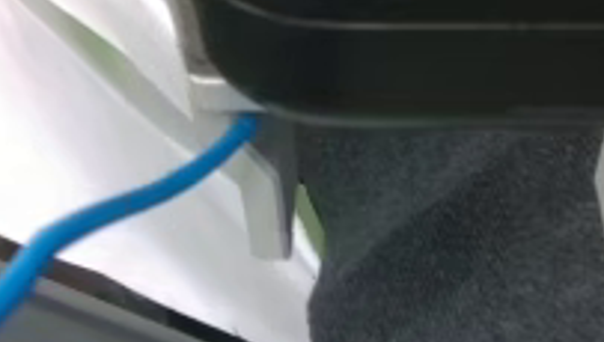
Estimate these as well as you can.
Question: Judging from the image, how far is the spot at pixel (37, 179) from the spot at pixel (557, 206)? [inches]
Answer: 11.4 inches.

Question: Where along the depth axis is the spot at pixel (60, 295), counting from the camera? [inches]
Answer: 14.0 inches.

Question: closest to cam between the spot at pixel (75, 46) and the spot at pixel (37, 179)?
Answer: The spot at pixel (37, 179).

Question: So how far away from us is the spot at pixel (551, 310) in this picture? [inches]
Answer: 19.4 inches.

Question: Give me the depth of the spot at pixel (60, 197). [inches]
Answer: 15.4 inches.

